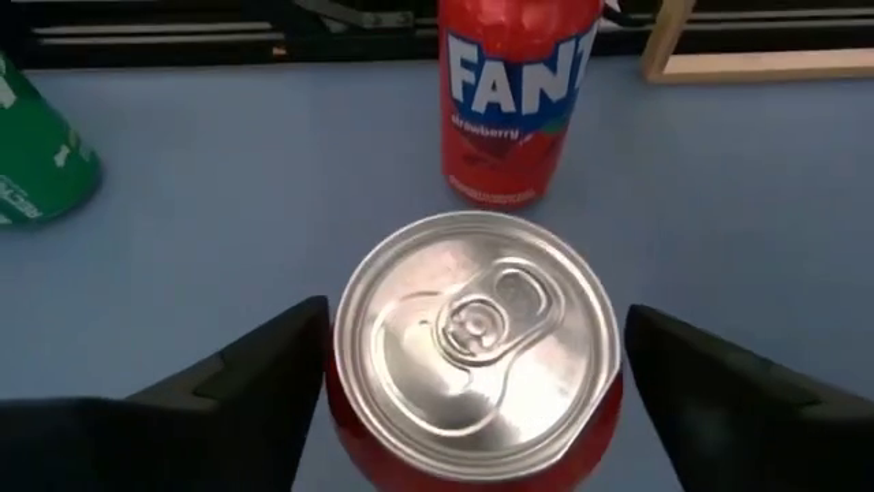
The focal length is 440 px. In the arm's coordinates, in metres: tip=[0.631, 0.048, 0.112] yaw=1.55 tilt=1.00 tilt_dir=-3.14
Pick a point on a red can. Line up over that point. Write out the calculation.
Red can: pixel (470, 335)
Where the gripper would land: (484, 323)
Error right in the picture: about -0.005 m
Error up in the picture: about -0.013 m
Picture right, in the arm's axes = (cos(yaw), sin(yaw)) = (cos(1.55), sin(1.55)) = (0.021, 1.000)
Picture up, in the arm's axes = (-sin(yaw), cos(yaw)) = (-1.000, 0.021)
Move = error right * picture right + error up * picture up = -0.005 * (0.021, 1.000) + (-0.013) * (-1.000, 0.021) = (0.013, -0.005) m
Target = tip + move = (0.631, 0.048) + (0.013, -0.005) = (0.644, 0.043) m
Length of the move = sqrt(0.013^2 + (-0.005)^2) = 0.014 m
Lined up before the move (within 0.02 m)? 0.014 < 0.02, so yes
